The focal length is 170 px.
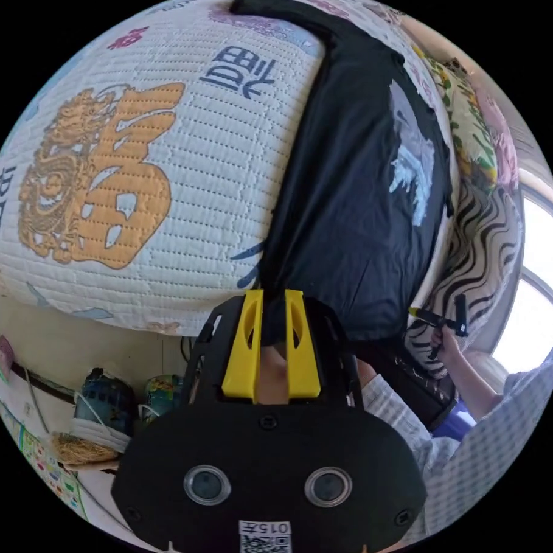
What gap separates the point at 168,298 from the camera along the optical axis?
0.138 metres

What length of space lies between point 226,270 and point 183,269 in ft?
0.130

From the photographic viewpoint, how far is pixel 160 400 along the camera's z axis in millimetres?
556

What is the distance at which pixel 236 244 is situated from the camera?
15.1 centimetres

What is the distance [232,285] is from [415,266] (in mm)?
433

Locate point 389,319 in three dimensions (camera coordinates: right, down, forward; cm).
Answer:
(28.0, 10.1, 36.2)

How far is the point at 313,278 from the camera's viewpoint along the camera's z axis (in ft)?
0.671

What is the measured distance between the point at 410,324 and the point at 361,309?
0.506m

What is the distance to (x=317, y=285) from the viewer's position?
0.211 m

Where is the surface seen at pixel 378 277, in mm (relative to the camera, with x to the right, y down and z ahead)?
(183, -1, 275)

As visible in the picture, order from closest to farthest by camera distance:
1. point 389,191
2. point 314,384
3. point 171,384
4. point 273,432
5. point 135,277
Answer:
1. point 273,432
2. point 314,384
3. point 135,277
4. point 389,191
5. point 171,384

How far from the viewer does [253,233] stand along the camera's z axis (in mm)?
155

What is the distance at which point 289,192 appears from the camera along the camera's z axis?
14.9cm

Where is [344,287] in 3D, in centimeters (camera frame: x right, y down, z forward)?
(10.0, 1.5, 23.8)

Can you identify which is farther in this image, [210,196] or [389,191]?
[389,191]

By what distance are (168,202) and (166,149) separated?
0.045 m

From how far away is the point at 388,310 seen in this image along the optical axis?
0.341 metres

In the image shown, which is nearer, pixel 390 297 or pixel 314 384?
pixel 314 384

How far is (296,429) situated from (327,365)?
0.034m

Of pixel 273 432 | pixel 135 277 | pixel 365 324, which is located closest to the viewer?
pixel 273 432

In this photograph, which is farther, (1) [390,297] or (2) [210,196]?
(1) [390,297]

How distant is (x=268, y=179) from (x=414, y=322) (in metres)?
0.777

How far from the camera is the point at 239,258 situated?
157 millimetres
